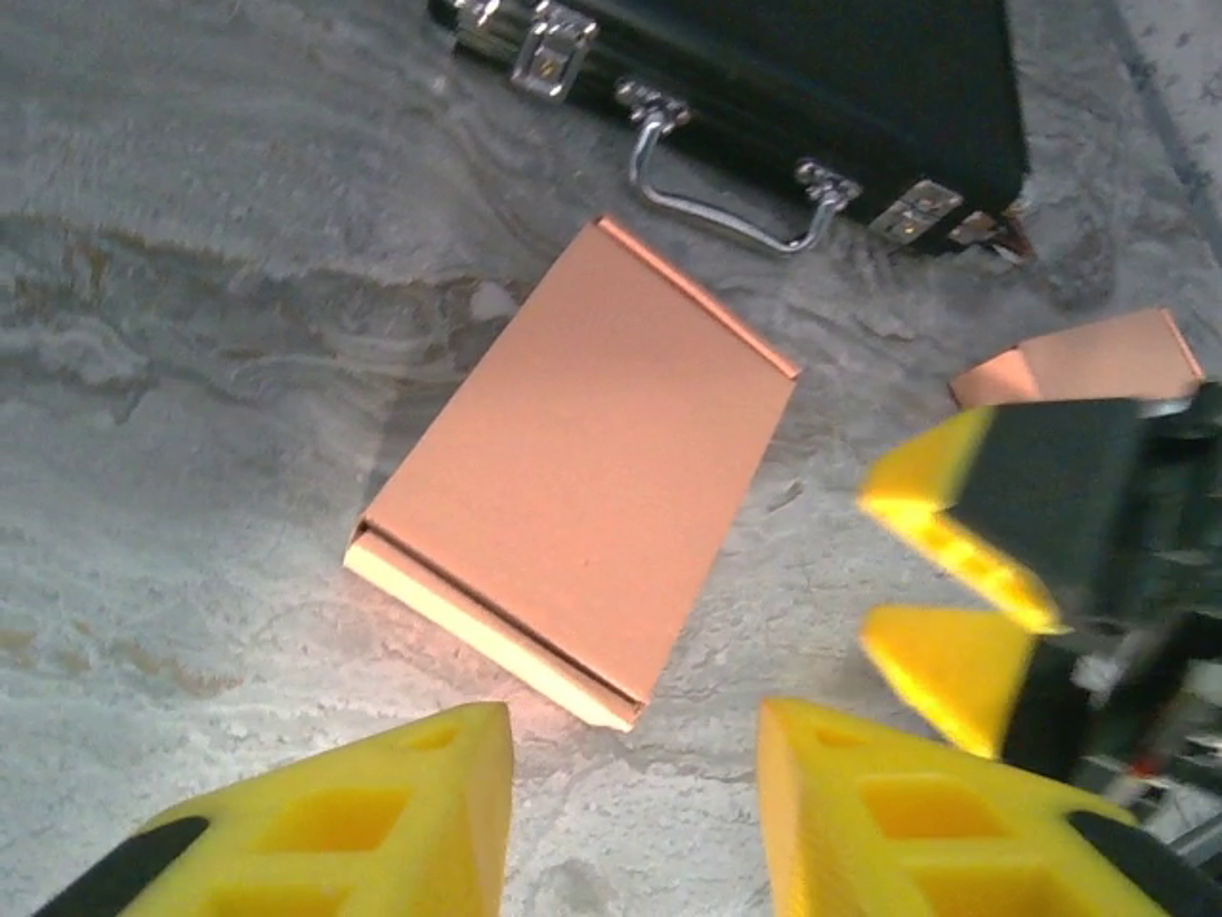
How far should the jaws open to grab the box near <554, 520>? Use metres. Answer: I'd put it at 0.101 m.
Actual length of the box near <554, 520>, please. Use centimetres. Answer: I make the box near <554, 520> about 15.4 cm.
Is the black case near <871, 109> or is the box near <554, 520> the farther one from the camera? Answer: The black case, by depth.
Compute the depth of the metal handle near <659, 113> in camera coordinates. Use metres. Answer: Approximately 0.326 m.
